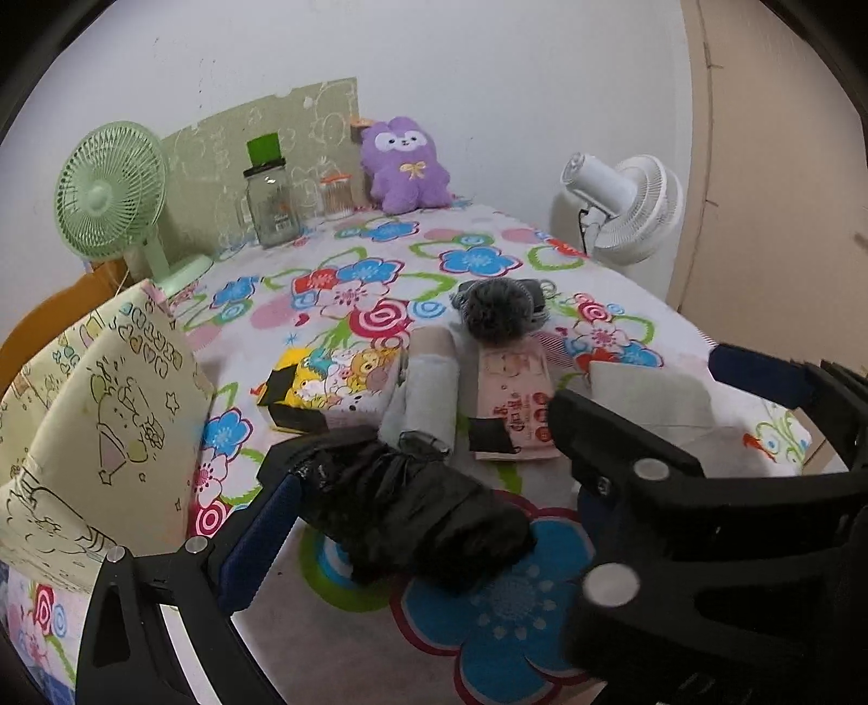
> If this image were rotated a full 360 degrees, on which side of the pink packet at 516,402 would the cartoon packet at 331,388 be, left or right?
Left.
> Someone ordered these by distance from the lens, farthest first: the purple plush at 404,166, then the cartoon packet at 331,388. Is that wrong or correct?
Correct.
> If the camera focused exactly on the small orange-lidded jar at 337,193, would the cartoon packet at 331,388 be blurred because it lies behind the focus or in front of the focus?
In front of the focus.
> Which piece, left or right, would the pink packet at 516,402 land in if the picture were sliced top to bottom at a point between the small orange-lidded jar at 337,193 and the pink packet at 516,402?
Right.
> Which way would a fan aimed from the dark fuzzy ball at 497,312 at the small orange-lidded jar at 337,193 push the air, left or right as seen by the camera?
Left.
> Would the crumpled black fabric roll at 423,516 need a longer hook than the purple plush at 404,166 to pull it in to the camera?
No.
